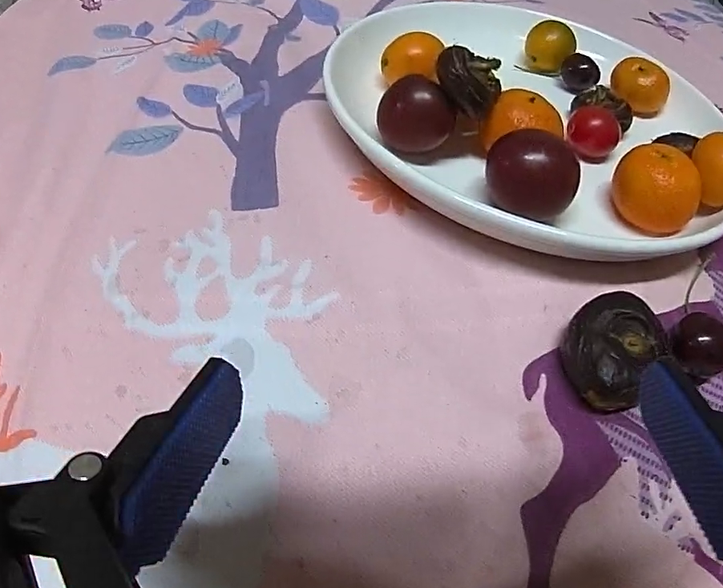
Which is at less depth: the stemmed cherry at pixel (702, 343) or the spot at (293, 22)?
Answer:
The stemmed cherry at pixel (702, 343)
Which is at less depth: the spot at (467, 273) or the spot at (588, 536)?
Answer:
The spot at (588, 536)
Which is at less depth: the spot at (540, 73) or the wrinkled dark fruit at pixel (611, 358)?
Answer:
The wrinkled dark fruit at pixel (611, 358)
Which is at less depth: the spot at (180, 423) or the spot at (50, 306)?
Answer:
The spot at (180, 423)
